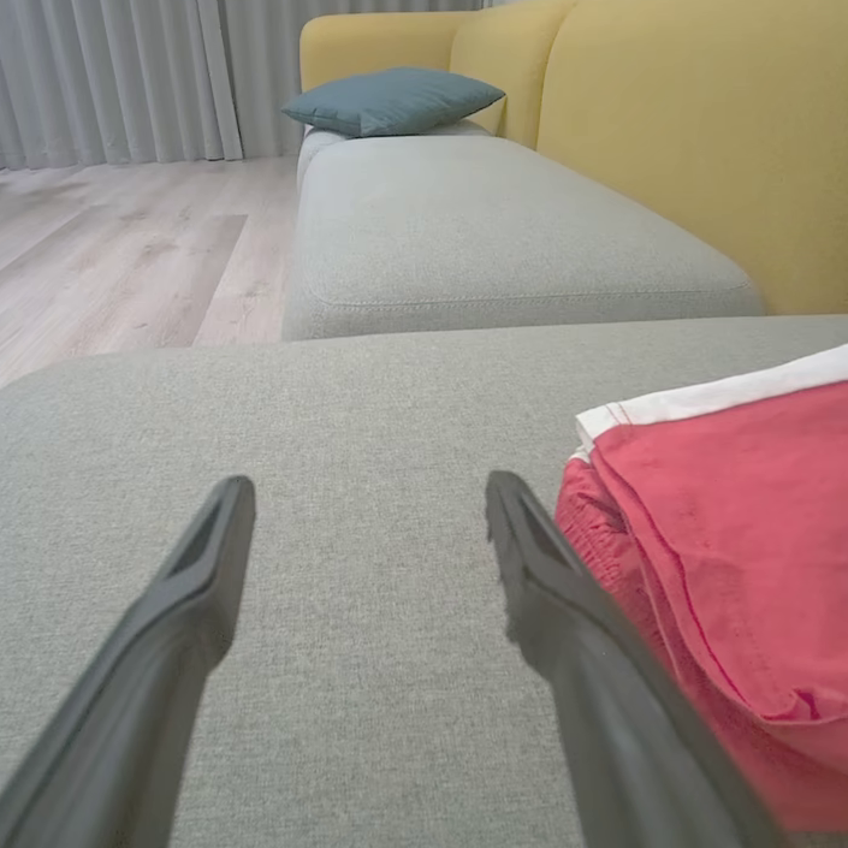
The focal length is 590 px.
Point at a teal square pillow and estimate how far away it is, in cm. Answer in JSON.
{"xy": [401, 100], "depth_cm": 156.3}
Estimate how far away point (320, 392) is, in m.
0.392
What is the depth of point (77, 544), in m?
0.283
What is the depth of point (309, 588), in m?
0.251
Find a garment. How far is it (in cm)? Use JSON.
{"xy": [776, 513], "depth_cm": 19.3}
